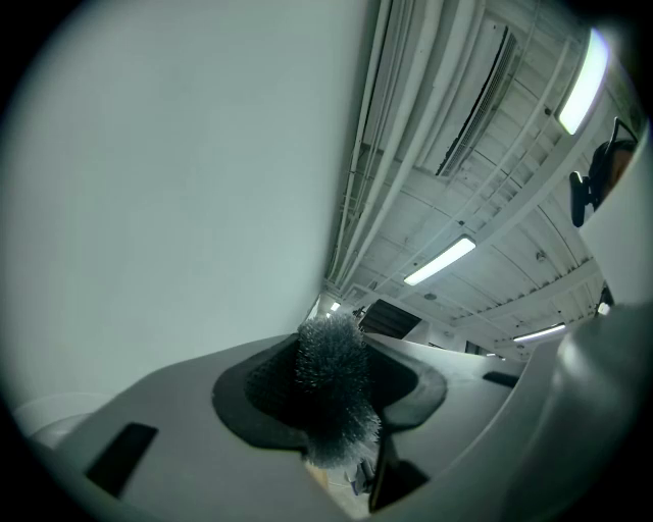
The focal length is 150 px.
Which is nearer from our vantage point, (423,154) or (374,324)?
(423,154)

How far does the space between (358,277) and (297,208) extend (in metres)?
2.714

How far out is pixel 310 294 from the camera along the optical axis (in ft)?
8.727

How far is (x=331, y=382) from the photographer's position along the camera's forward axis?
0.087 m

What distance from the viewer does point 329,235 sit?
76.16 inches

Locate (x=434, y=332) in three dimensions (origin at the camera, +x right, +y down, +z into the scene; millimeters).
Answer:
(2521, 1699, 3012)

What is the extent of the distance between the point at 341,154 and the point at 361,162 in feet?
1.123

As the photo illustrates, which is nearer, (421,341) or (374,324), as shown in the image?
(421,341)

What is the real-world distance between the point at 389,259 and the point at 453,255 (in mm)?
1124

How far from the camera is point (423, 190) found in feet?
4.401

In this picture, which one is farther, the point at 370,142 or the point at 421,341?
the point at 421,341

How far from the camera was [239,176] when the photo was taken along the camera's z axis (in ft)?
1.365

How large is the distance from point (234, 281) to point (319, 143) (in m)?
0.843

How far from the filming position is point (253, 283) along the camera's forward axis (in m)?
0.792

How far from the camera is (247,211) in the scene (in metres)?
0.526

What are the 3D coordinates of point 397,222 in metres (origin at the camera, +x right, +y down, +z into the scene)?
(0.889, -0.478, 1.816)

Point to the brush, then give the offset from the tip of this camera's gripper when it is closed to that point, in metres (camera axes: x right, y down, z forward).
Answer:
(332, 379), offset (-0.004, 0.026, -0.022)

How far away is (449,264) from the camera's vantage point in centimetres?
145.0
